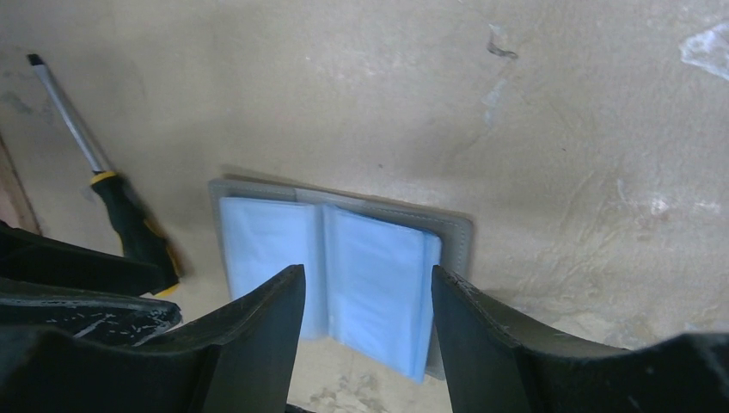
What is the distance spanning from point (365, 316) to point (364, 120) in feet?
0.37

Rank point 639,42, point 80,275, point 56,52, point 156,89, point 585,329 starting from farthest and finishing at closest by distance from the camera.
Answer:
point 56,52, point 156,89, point 80,275, point 585,329, point 639,42

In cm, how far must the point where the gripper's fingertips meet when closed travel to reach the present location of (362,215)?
6.1

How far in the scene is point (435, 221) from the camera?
0.19 metres

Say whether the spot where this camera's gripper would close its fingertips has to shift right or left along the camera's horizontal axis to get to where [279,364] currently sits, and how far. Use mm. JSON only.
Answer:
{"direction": "left", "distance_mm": 25}

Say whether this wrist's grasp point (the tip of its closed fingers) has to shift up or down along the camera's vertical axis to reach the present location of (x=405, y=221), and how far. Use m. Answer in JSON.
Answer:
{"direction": "up", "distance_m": 0.021}

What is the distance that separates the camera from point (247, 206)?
0.22 metres

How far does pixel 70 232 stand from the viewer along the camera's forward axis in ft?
1.17

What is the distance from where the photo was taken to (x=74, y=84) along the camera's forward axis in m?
0.27

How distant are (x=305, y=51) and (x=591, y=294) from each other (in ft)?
0.60

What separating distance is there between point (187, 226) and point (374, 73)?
188 mm

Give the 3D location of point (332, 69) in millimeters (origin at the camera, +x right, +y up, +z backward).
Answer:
(-20, 71, -185)

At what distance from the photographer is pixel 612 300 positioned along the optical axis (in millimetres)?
171

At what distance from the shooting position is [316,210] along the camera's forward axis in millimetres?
211

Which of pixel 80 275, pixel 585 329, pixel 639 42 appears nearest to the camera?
pixel 639 42

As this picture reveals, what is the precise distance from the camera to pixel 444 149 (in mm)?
177

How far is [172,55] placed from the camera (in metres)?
0.22

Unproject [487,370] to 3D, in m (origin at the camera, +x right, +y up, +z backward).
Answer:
(0.024, -0.033, -0.079)

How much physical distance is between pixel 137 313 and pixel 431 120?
176 mm

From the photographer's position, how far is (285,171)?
22.1 cm

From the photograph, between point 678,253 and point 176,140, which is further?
point 176,140

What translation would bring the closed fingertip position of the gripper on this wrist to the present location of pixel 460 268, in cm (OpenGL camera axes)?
(4.9, -0.3, -4.8)

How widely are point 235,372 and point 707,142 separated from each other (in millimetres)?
173

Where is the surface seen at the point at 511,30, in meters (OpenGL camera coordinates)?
(0.056, 0.072, -0.148)

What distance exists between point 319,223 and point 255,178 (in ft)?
0.18

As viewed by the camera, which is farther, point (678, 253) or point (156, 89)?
point (156, 89)

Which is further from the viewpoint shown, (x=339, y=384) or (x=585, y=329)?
(x=339, y=384)
